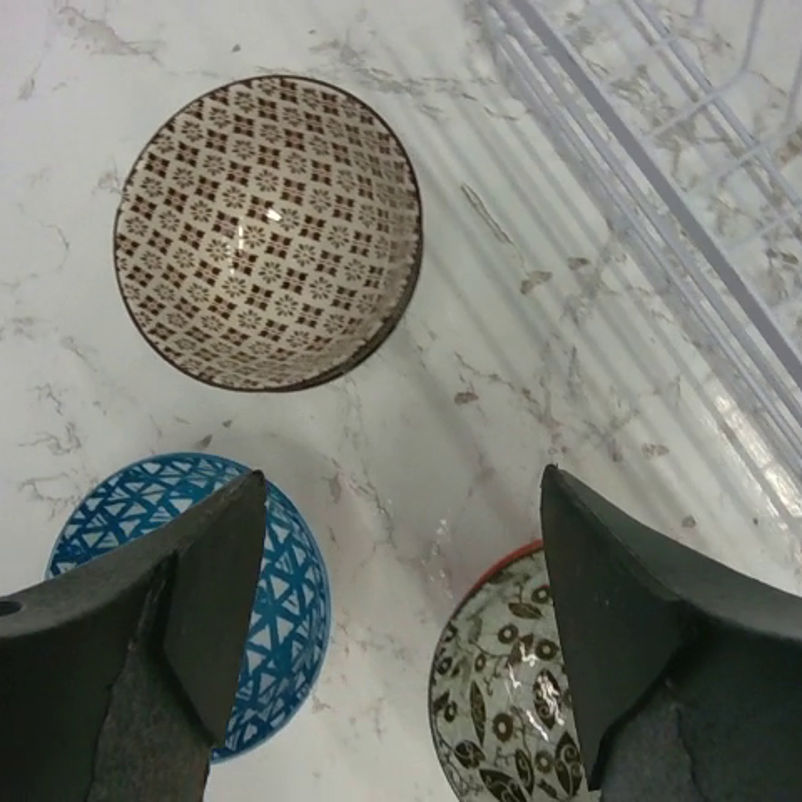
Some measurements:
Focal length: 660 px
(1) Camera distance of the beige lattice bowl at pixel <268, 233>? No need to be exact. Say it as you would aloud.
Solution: eleven inches
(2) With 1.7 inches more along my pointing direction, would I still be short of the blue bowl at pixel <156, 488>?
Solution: yes
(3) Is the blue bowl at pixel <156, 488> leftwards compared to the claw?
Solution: yes
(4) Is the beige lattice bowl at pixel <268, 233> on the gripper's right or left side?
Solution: left
